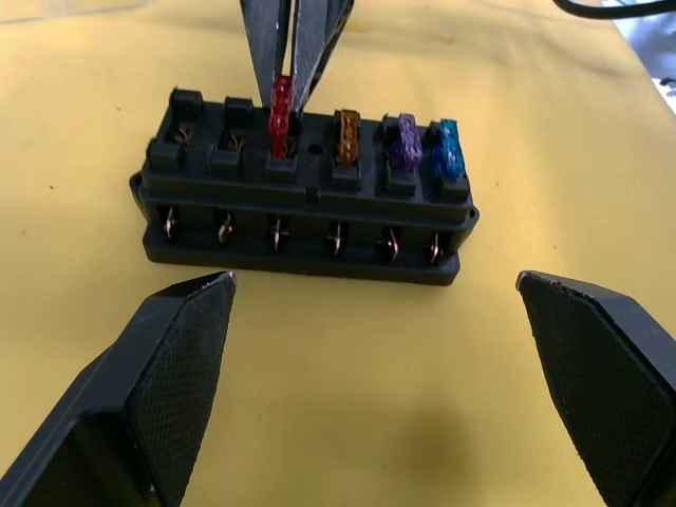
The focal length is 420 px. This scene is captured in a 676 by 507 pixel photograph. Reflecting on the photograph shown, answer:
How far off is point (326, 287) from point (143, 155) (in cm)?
8.4

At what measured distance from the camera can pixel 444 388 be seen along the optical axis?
0.108m

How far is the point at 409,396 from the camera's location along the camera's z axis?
106 millimetres

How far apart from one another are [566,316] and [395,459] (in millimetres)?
51

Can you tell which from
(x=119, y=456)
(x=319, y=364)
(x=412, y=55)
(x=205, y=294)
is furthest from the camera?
(x=412, y=55)

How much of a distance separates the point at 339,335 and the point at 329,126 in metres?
0.064

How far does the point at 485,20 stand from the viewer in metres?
0.245

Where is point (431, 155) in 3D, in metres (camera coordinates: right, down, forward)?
(0.029, -0.029, 0.127)

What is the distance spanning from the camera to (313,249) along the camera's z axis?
0.408ft

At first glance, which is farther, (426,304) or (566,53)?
(566,53)

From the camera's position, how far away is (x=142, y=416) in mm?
57

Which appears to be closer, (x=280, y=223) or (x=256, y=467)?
(x=256, y=467)

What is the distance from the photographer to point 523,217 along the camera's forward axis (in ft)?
0.490

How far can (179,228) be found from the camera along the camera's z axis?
0.121 m

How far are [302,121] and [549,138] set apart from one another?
0.116 m

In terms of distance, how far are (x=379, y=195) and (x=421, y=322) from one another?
0.039m

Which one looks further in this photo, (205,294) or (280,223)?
(280,223)

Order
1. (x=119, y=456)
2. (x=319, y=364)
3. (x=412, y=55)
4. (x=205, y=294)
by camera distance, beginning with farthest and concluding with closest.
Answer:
(x=412, y=55), (x=319, y=364), (x=205, y=294), (x=119, y=456)

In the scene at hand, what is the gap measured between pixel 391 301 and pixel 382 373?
0.023 m

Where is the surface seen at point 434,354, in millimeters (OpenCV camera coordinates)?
(26, 28, 113)

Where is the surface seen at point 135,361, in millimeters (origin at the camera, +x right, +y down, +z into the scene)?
(-30, 16, 61)

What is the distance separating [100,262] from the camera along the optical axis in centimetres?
12.2

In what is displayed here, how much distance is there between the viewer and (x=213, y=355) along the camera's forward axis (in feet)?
0.278
